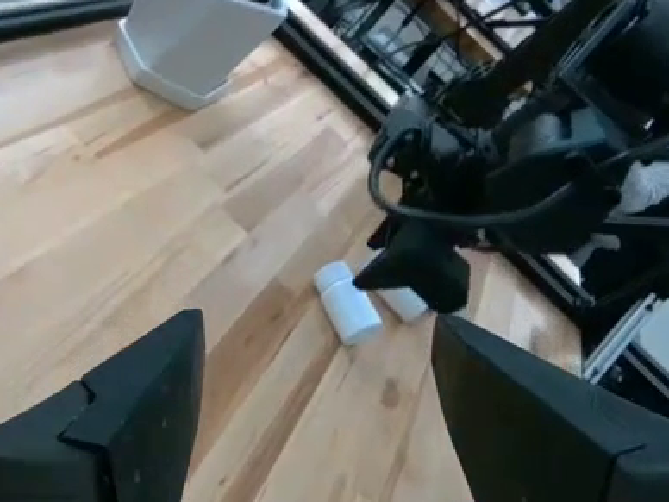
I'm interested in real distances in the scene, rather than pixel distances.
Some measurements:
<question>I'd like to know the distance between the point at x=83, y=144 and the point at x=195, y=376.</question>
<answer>42.4 centimeters.</answer>
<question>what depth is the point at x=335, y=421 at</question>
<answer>46.1 centimeters.</answer>
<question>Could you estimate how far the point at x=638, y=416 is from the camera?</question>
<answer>7.1 centimeters.</answer>
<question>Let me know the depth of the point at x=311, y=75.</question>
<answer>82.8 centimeters.</answer>
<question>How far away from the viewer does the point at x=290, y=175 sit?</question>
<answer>63.4 centimeters.</answer>
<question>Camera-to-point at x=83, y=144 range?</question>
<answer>45.7 centimeters.</answer>
